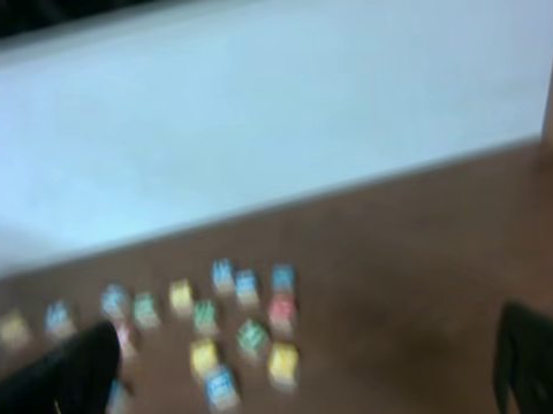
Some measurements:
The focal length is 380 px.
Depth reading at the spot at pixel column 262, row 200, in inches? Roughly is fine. About 29 inches
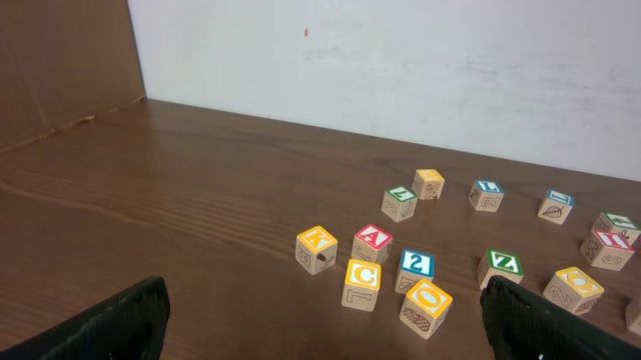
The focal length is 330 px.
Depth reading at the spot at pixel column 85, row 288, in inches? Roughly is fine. About 11 inches
